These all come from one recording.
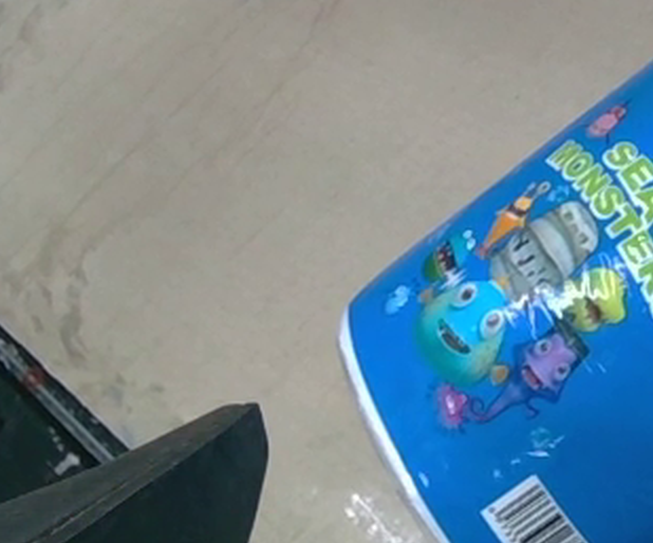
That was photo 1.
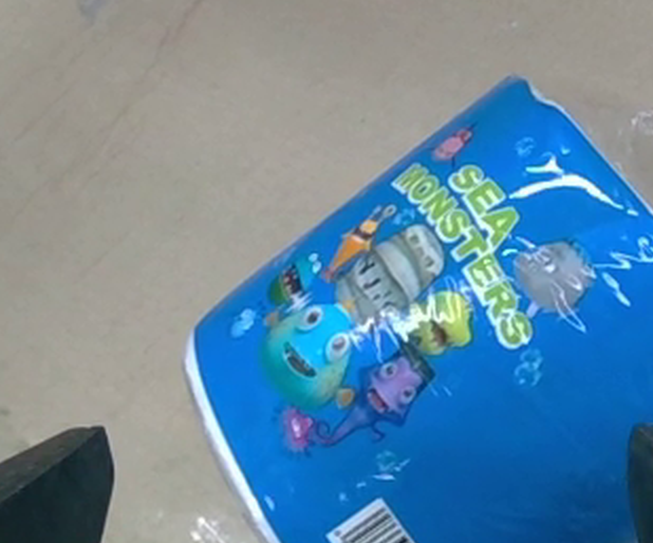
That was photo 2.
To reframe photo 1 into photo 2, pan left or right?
right

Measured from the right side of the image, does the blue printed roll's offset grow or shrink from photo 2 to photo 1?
shrink

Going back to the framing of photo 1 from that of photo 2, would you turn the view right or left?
left

